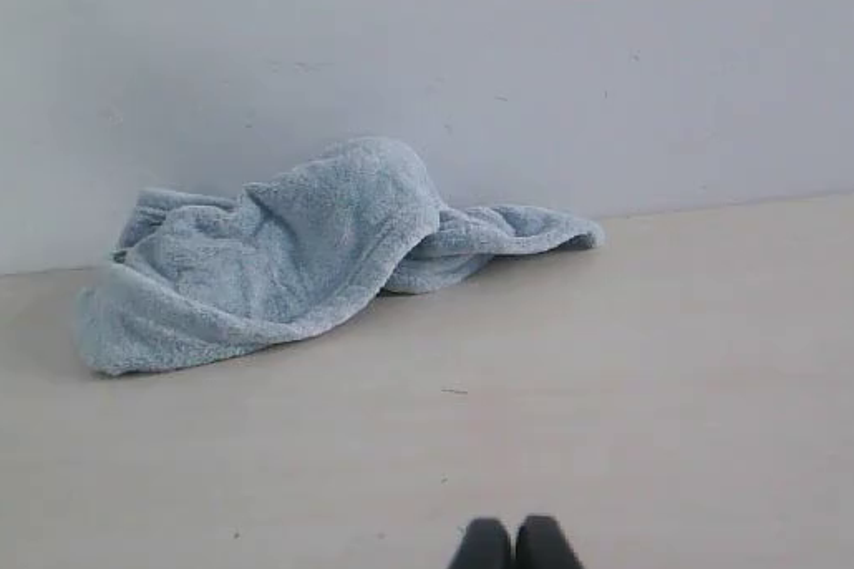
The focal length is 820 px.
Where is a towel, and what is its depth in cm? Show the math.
Position in the image: (271, 252)
Edges: (309, 161), (348, 321)
Size in pixels = √((348 - 309)² + (321 - 161)²) = 165 px
Real size ≈ 12.1 cm
Distance = focal length · real size / size in pixels = 820 · 12.1 / 165 = 60.1 cm
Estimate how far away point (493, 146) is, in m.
0.653
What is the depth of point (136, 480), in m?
0.458
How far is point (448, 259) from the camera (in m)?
0.613
